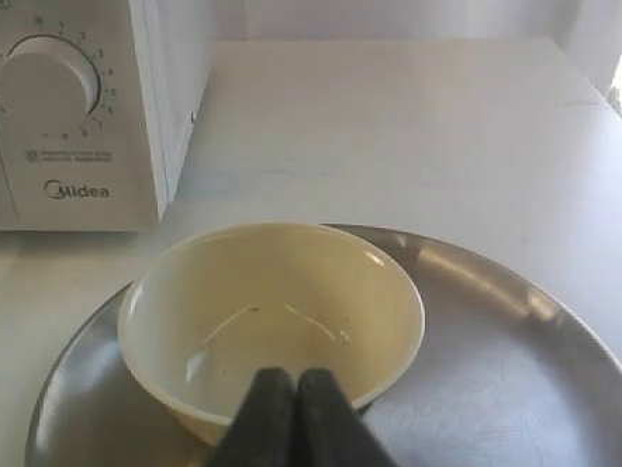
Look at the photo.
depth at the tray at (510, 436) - 30.1 centimetres
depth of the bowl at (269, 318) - 34.6 centimetres
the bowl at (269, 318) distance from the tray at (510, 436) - 12.3 centimetres
